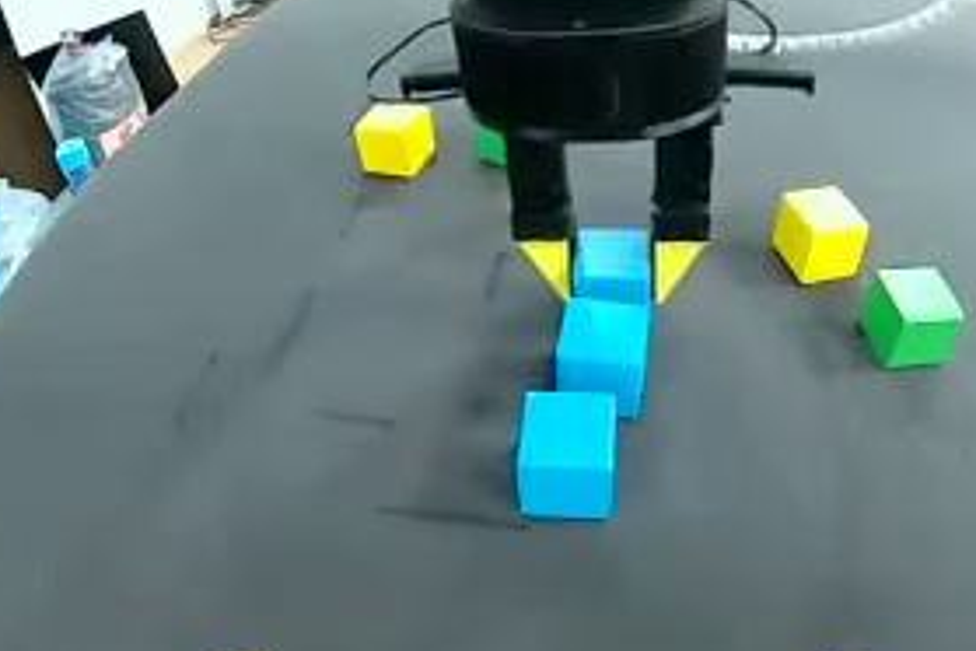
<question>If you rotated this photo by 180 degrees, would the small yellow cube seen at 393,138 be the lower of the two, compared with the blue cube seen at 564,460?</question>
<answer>yes</answer>
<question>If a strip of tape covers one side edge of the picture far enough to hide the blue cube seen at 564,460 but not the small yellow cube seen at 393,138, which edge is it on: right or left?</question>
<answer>right</answer>
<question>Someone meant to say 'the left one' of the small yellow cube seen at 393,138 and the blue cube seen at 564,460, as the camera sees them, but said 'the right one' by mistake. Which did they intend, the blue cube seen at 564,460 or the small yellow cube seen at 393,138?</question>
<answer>the small yellow cube</answer>
